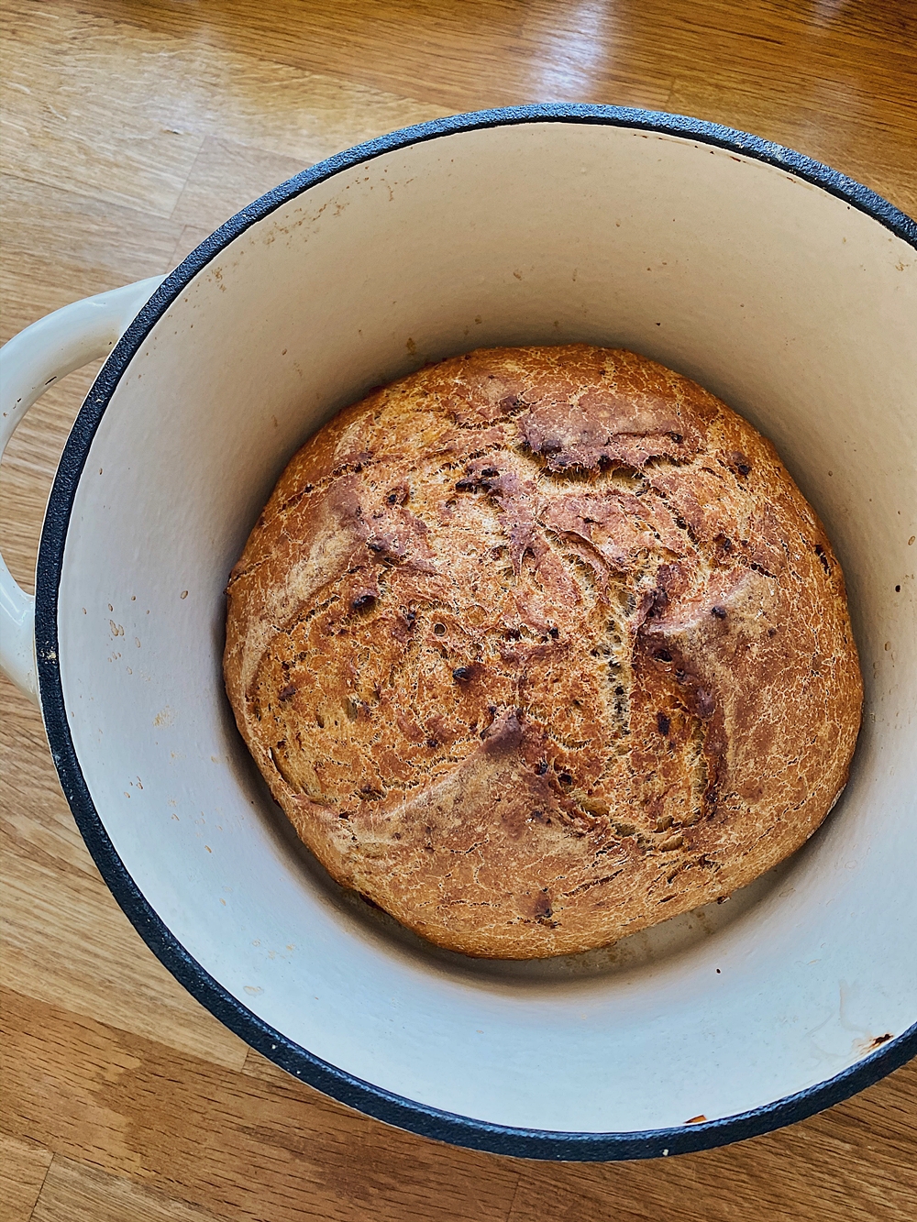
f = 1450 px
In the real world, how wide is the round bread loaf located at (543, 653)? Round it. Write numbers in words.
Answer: Twenty centimetres.
